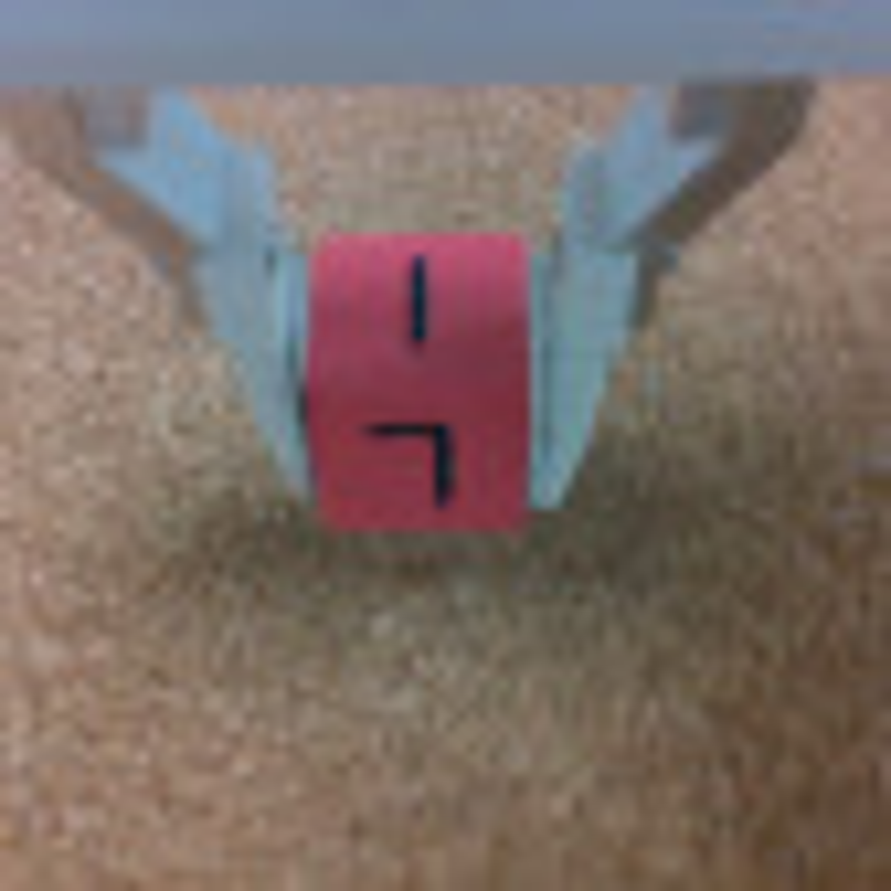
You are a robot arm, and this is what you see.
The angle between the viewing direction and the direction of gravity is 41°.
